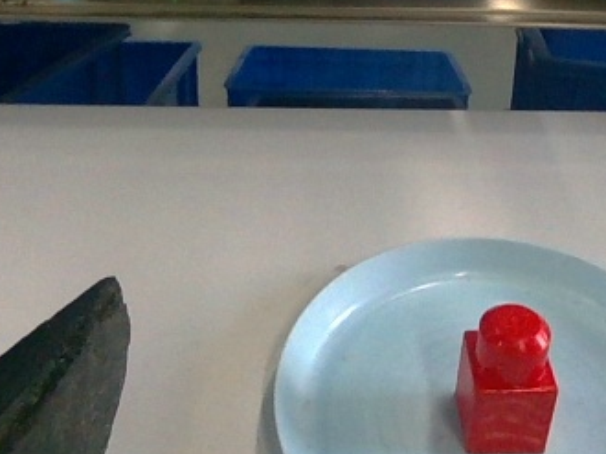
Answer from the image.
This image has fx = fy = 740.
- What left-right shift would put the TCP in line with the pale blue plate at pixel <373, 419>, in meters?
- Left: 0.010 m
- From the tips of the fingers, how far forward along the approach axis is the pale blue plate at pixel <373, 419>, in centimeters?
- 13.0 cm
